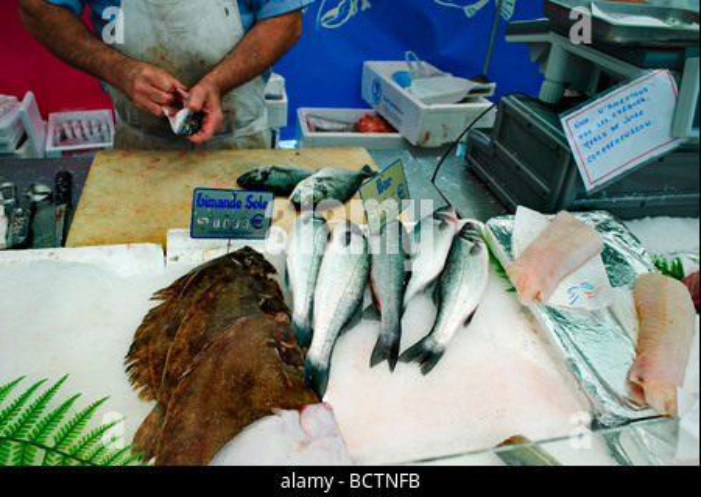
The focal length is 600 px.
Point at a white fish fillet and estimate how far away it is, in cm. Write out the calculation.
Position in the image: (662, 340)
Endpoints: (659, 412), (664, 276)
Size in pixels = √((664 − 659)² + (412 − 276)²) = 136 px
True size ≈ 20.2 cm
Depth = focal length × true size / size in pixels = 600 × 20.2 / 136 = 89.1 cm
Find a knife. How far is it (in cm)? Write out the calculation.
Position in the image: (63, 203)
Endpoints: (59, 245), (64, 172)
Size in pixels = √((64 − 59)² + (245 − 172)²) = 73 px
True size ≈ 16.9 cm
Depth = focal length × true size / size in pixels = 600 × 16.9 / 73 = 138.9 cm
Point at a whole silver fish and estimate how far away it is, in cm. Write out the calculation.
Position in the image: (335, 299)
Endpoints: (318, 396), (354, 225)
Size in pixels = √((354 − 318)² + (396 − 225)²) = 175 px
True size ≈ 29.8 cm
Depth = focal length × true size / size in pixels = 600 × 29.8 / 175 = 102.2 cm
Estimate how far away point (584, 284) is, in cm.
104.8
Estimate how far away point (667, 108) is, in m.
1.031
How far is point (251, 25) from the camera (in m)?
1.680
